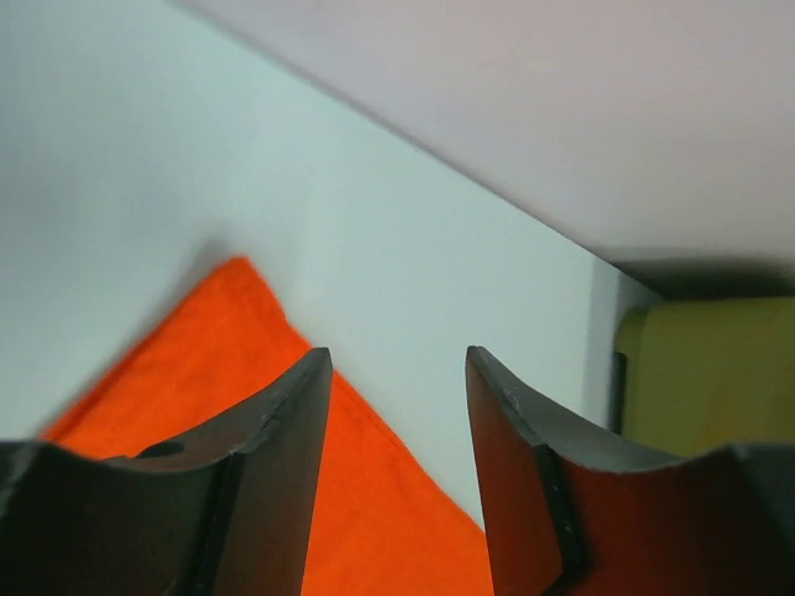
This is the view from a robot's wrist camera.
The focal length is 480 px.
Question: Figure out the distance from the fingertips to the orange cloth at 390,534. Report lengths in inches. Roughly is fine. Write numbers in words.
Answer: six inches

